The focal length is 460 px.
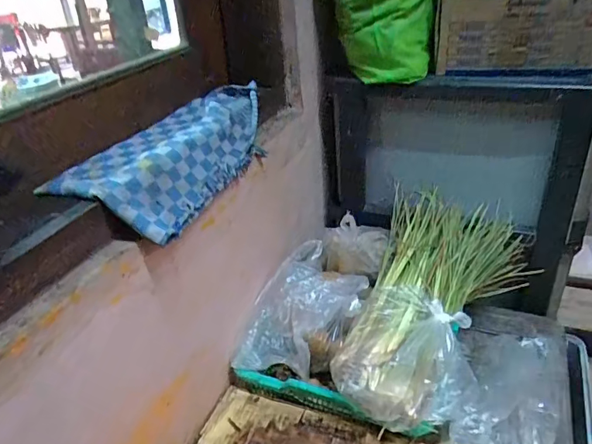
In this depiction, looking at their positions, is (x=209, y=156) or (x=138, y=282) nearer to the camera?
(x=138, y=282)

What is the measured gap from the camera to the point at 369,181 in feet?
3.129

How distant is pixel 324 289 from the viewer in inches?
29.11

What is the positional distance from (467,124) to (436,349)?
1.443 feet

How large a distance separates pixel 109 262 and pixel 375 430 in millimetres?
423

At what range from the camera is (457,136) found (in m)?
0.912

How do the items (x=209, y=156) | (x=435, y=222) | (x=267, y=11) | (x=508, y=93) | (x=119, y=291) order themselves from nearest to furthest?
(x=119, y=291)
(x=209, y=156)
(x=267, y=11)
(x=508, y=93)
(x=435, y=222)

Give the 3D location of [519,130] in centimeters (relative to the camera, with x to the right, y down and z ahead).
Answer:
(41.7, -17.1, 86.7)

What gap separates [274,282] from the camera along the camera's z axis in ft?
2.488

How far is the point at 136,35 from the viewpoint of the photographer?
1748mm

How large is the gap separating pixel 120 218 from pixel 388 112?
569 mm

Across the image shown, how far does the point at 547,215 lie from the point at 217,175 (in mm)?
675

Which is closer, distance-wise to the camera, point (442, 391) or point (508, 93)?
point (442, 391)

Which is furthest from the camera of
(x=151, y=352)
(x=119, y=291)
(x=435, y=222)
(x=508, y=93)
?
(x=435, y=222)

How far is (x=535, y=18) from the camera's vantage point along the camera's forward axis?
2.421 ft

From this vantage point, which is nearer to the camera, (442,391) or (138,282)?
(138,282)

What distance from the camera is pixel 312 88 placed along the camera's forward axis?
0.842 metres

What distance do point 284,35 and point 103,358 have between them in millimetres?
561

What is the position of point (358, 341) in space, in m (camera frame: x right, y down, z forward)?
(0.089, 0.170, 0.661)

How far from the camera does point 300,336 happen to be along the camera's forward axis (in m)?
0.693

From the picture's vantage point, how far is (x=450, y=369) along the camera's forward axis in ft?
2.151

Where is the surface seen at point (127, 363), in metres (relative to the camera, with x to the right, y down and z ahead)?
(-0.184, 0.155, 0.508)

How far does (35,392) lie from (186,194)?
25.8cm
